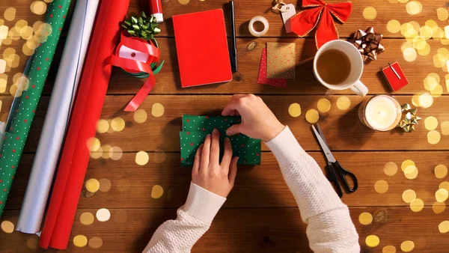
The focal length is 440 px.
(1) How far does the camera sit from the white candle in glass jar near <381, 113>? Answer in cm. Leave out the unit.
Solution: 94.8
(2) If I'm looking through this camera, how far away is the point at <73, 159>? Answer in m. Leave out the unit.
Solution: 0.900
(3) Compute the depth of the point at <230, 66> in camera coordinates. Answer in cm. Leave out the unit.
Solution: 95.4
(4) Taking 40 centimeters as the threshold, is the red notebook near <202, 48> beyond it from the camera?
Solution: Yep.
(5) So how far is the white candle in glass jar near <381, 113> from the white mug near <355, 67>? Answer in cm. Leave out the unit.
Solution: 12.2
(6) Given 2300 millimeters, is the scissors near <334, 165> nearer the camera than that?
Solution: Yep.
